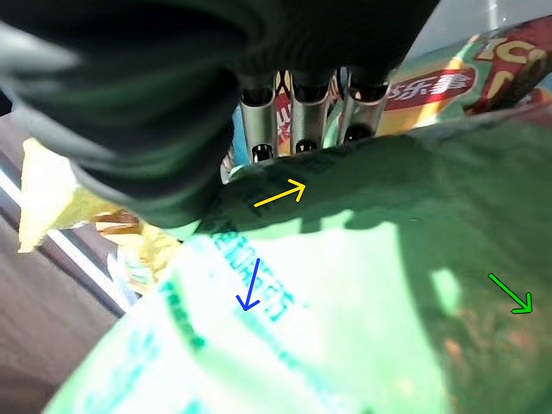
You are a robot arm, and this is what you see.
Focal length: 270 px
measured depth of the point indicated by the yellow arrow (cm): 8.3
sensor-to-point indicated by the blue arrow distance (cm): 6.6
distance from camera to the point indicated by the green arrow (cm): 5.2
